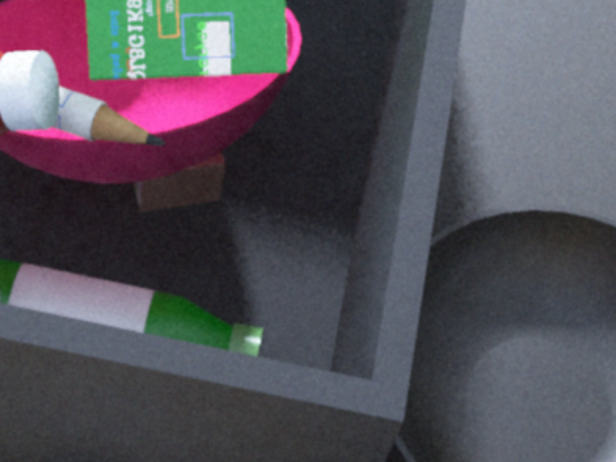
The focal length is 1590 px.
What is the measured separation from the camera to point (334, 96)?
0.822m

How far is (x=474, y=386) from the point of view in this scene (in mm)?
751

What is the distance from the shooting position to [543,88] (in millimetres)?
845

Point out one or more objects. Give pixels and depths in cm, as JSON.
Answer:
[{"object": "bowl", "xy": [569, 382], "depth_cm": 75.8}]

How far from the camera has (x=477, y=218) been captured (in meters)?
0.748

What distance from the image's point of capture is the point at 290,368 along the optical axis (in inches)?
19.94

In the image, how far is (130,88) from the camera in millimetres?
762

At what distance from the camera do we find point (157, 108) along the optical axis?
74.6 cm

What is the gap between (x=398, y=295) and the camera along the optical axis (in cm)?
52.4
